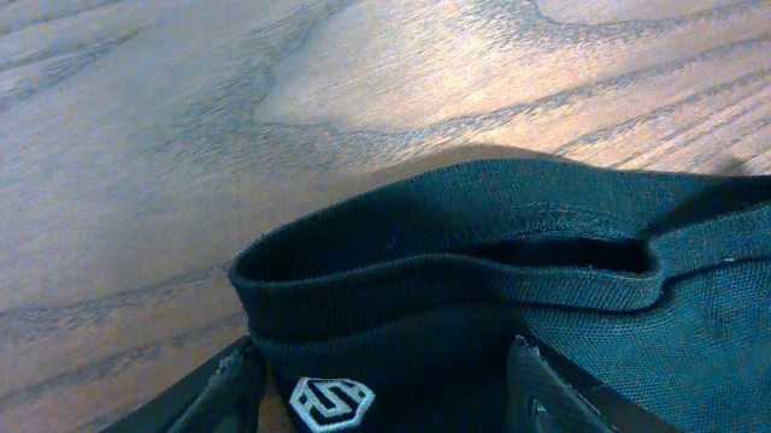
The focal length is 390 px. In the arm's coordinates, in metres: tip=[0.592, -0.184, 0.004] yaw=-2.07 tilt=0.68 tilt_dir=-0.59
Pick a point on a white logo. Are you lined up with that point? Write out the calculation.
White logo: pixel (330, 402)
Where the gripper would land if lowered vertically: (384, 355)
Offset right in the picture ~ -0.013 m
Offset up in the picture ~ -0.009 m
Picture right, in the arm's axes = (cos(yaw), sin(yaw)) = (cos(-2.07), sin(-2.07)) = (-0.479, -0.878)
Picture up, in the arm's axes = (-sin(yaw), cos(yaw)) = (0.878, -0.479)
Move = offset right * picture right + offset up * picture up = -0.013 * (-0.479, -0.878) + (-0.009) * (0.878, -0.479) = (-0.002, 0.016) m
New position = tip + move = (0.592, -0.184) + (-0.002, 0.016) = (0.590, -0.168) m
Distance to move = sqrt((-0.002)**2 + 0.016**2) = 0.016 m
Lined up (within 0.02 m)? 0.016 < 0.02, so yes
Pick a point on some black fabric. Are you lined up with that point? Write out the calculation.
Black fabric: pixel (606, 260)
Where the gripper would land if lowered vertically: (384, 355)
Offset right in the picture ~ 0.062 m
Offset up in the picture ~ 0.025 m
Picture right, in the arm's axes = (cos(yaw), sin(yaw)) = (cos(-2.07), sin(-2.07)) = (-0.479, -0.878)
Picture up, in the arm's axes = (-sin(yaw), cos(yaw)) = (0.878, -0.479)
Move = offset right * picture right + offset up * picture up = 0.062 * (-0.479, -0.878) + 0.025 * (0.878, -0.479) = (-0.008, -0.066) m
New position = tip + move = (0.592, -0.184) + (-0.008, -0.066) = (0.584, -0.250) m
Distance to move = sqrt((-0.008)**2 + (-0.066)**2) = 0.066 m
Lined up (within 0.02 m)? 0.066 >= 0.02, so no
